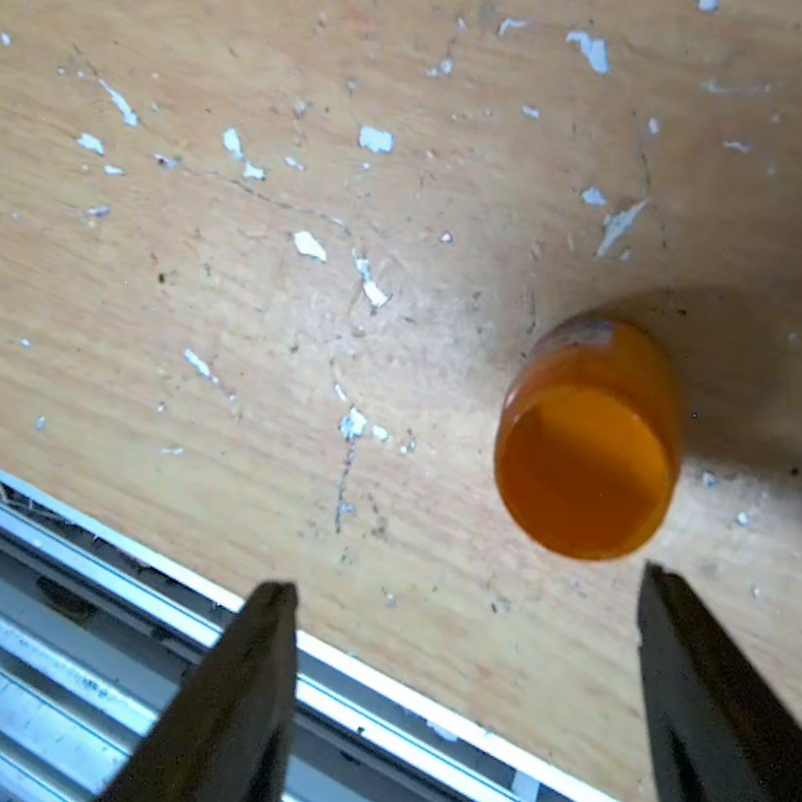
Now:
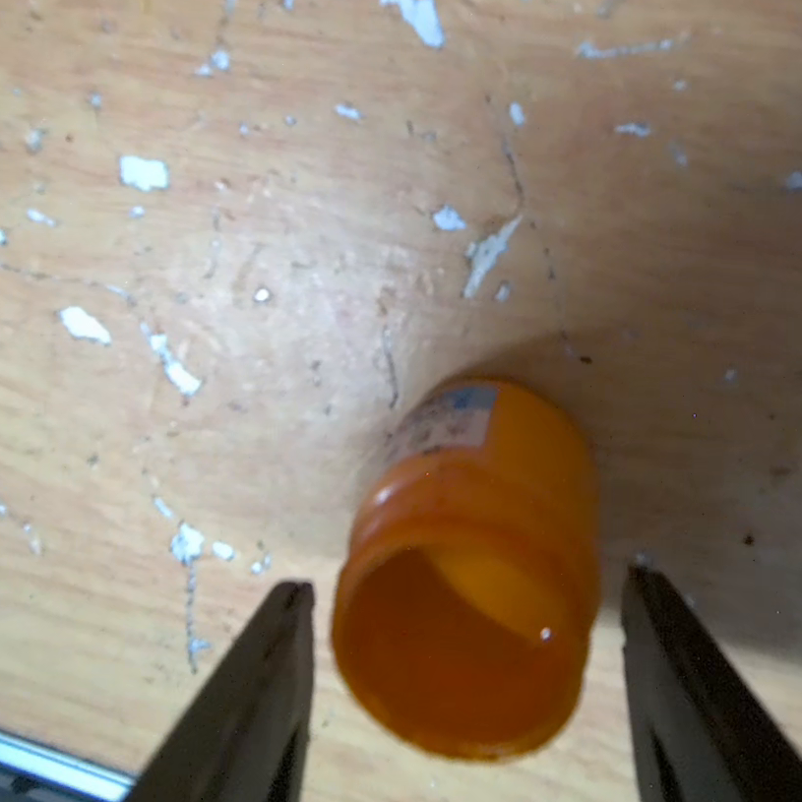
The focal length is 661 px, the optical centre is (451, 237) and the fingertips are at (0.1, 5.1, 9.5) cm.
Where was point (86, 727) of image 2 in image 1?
[242, 569]
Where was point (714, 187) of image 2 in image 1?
[793, 194]
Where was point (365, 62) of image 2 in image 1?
[549, 79]
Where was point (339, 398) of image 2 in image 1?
[491, 321]
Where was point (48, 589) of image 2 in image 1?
[237, 449]
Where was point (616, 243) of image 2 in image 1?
[716, 227]
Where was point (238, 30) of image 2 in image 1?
[462, 47]
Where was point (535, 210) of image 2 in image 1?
[658, 196]
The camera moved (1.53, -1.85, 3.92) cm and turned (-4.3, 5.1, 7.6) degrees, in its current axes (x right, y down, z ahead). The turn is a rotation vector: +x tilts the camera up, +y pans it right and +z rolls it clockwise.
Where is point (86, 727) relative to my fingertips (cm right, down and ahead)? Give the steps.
Match in image 1: (242, 569)
Lens distortion: small
Without the rotation = (242, 569) rotated by (4.3, -5.1, -7.6) degrees = (227, 546)
Parallax in y = 546 - 727 = -181 px
Pixels from centre = 546 - 237 = 309 px
Depth = (focal length · move down - pixels from centre · move ahead) / parallax = (661 · (-1.85) - 309 · 3.92) / (-181) = (-1222.85 - 1211.28) / (-181) = -2434.13 / (-181) = 13.4 cm
Right of the camera ≈ -7.4 cm
Down from the camera ≈ 9.3 cm
Offset = (right, down, depth) - fingertips = (-7.4, 9.3, 13.4) - (0.1, 5.1, 9.5) = (-7.5, 4.2, 3.9) cm
Between the fingers? no
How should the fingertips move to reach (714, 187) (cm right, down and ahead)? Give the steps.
Match in image 1: (793, 194)
Lens distortion: small
Without the rotation = (793, 194) rotated by (4.3, -5.1, -7.6) degrees = (713, 107)
Parallax in y = 107 - 187 = -80 px
Pixels from centre = 107 - 237 = -130 px
Depth = (focal length · move down - pixels from centre · move ahead) / parallax = (661 · (-1.85) - (-130) · 3.92) / (-80) = (-1222.85 - (-509.6)) / (-80) = -713.25 / (-80) = 8.9 cm
Right of the camera = (x - centre x) · depth / focal length = (714 - 451) · 8.9 / 661 = 3.5 cm
Down from the camera = (y - centre y) · depth / focal length = (187 - 237) · 8.9 / 661 = -0.7 cm
Offset = (right, down, depth) - fingertips = (3.5, -0.7, 8.9) - (0.1, 5.1, 9.5) = (3.4, -5.8, -0.6) cm
Between the fingers? no
